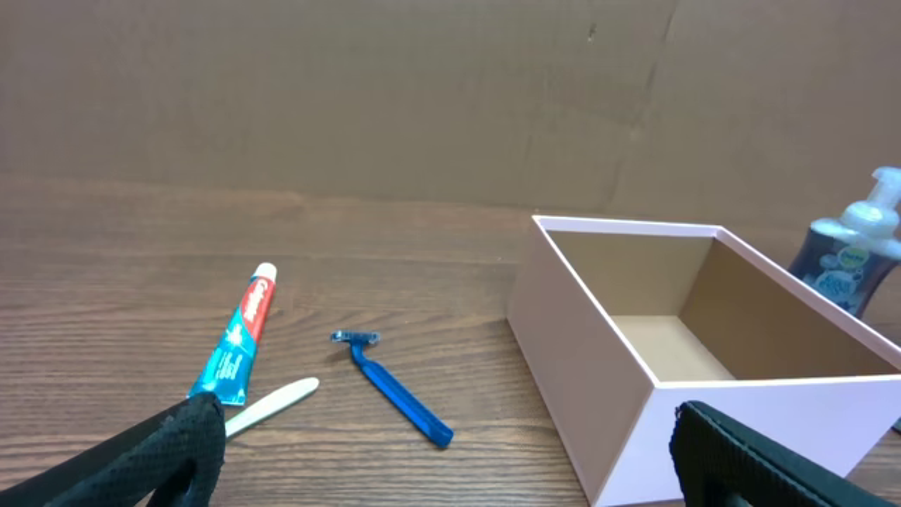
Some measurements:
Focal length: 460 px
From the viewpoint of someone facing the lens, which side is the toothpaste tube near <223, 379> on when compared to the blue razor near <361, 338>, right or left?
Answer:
right
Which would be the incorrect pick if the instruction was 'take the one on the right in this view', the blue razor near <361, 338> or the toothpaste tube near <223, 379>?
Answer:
the toothpaste tube
